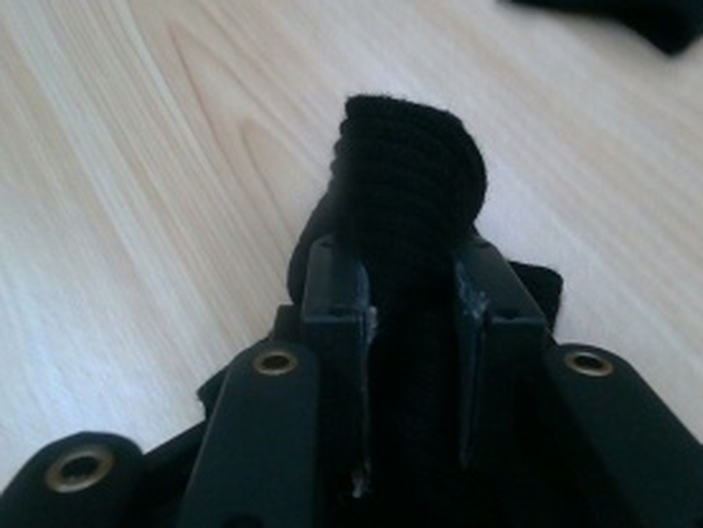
Operator: From where this photo was taken, how far away is the spot at [346, 514] (mm)?
Robot: Approximately 81 millimeters
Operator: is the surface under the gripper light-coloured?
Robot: Yes, it's a pale surface.
Operator: What's the depth of the black sock at [404, 189] in this frame (mm)?
Robot: Approximately 95 millimeters
Operator: Which of these two is further from the camera: the spot at [595, 361], the spot at [354, 29]?
Robot: The spot at [354, 29]
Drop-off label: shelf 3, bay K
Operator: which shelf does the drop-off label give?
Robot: The label says shelf 3.
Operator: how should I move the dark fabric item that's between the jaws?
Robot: Keep a steady grip on it and lift slowly so the soft material doesn't slip out or snag.
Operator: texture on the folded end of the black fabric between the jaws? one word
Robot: Ribbed
